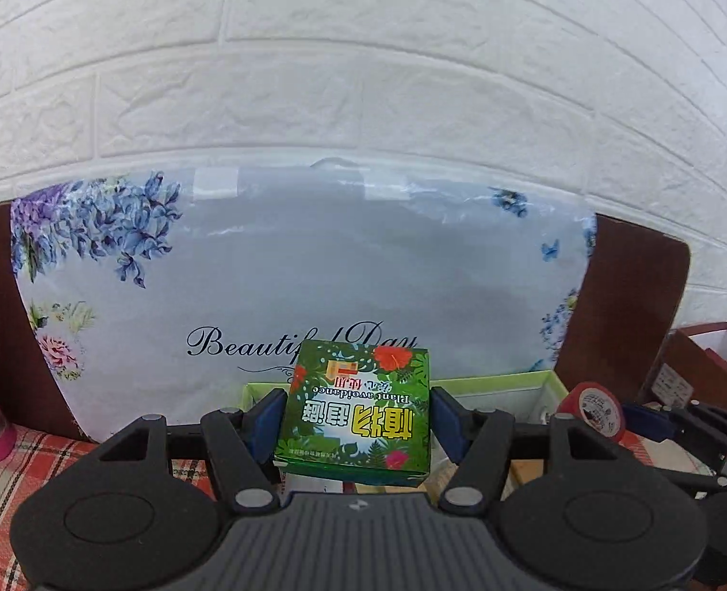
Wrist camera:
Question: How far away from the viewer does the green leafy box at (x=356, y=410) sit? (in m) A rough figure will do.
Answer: That's 0.13 metres.

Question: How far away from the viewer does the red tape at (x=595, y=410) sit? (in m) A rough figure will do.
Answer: That's 0.17 metres.

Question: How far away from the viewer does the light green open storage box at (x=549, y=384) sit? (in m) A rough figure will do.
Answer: That's 0.30 metres.

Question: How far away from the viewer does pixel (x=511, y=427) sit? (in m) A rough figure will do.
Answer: That's 0.09 metres.

